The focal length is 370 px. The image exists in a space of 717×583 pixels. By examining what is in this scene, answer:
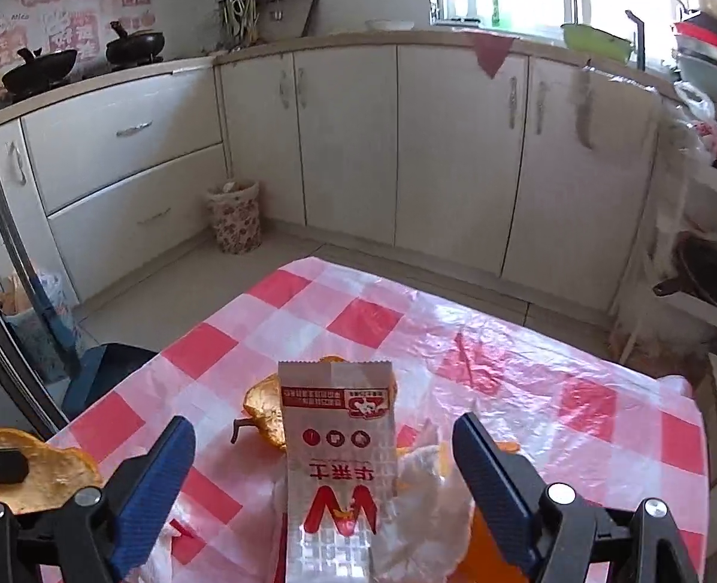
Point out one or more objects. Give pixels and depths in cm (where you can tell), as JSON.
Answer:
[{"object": "green bowl", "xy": [596, 42]}, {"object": "patterned wastebasket", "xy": [236, 217], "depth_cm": 129.2}, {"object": "desk cover", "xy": [534, 366], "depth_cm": 29.1}, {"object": "curved tap", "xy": [575, 3]}]

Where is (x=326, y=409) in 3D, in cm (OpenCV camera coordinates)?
(-1.7, 6.4, 19.3)

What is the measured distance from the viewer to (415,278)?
1201 mm

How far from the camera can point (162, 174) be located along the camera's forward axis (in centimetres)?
113.4

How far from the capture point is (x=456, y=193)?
3.352 feet

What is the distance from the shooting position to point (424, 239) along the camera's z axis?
1.16m

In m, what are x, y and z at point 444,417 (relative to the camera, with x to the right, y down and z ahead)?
(0.064, 0.090, 0.253)

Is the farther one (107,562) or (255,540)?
(255,540)

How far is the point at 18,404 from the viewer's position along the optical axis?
0.39 metres

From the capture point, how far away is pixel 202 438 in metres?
0.23

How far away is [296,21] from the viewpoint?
1.34m

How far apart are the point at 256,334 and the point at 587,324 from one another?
1.03 metres

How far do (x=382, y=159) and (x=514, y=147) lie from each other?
40.8cm

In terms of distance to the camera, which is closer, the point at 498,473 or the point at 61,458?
the point at 498,473

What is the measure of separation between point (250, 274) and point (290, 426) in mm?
1101

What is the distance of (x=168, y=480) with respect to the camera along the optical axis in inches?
3.17

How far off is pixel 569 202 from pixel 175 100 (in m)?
1.30

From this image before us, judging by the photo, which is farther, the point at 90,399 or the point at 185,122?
the point at 185,122
